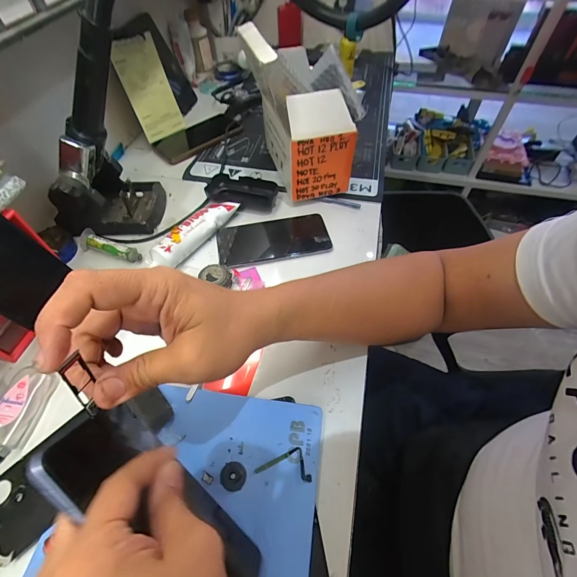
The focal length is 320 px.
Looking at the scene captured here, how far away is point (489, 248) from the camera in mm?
329

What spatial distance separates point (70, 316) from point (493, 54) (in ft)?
5.211

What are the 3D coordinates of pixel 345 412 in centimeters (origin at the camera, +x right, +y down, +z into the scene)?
(5.8, 12.6, 32.1)

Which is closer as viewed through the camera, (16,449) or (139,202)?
(16,449)

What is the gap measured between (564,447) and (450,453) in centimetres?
18.4

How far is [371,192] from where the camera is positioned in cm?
50.7

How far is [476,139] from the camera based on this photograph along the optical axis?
4.377 feet

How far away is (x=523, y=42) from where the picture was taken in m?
1.130

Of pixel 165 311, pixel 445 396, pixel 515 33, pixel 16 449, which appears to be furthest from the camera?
pixel 515 33

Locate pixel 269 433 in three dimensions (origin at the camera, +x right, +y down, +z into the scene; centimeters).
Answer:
(-1.9, 13.8, 30.3)

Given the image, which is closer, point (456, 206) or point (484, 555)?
point (484, 555)

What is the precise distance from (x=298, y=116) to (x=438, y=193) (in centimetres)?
71.8

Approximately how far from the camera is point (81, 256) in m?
0.448

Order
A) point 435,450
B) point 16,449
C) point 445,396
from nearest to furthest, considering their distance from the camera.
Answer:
point 16,449 < point 435,450 < point 445,396

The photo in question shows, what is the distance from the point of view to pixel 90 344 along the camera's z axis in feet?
0.651

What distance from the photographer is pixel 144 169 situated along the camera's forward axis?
22.56 inches

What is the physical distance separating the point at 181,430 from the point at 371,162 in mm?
523

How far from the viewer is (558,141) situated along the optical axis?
1411 mm

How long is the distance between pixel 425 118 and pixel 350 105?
1.181m

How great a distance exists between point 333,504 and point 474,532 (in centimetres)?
16.5

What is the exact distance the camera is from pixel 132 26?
536 millimetres

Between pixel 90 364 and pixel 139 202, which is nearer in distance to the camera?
pixel 90 364

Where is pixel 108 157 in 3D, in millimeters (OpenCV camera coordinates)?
(-263, -191, 462)
